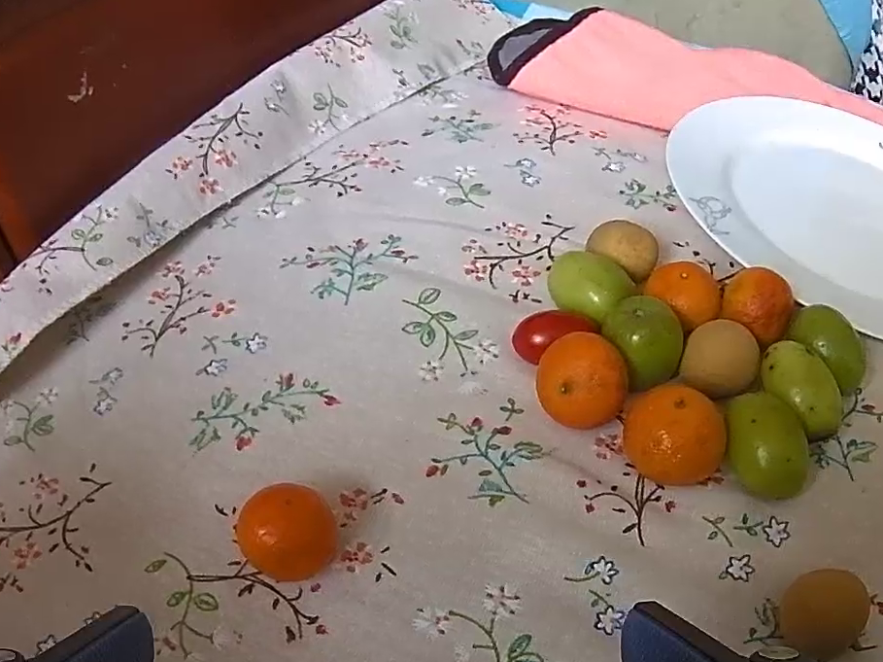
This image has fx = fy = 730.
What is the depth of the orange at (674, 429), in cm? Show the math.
Physical span ≈ 3.2 cm
Endpoints: (674, 383), (674, 485)
Span in the image = 485 − 383 = 102 px
Depth = focal length × physical span ÷ span in the image = 730 × 3.2 ÷ 102 = 22.9 cm
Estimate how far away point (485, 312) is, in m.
0.280
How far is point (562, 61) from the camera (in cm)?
36.7
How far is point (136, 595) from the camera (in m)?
0.218
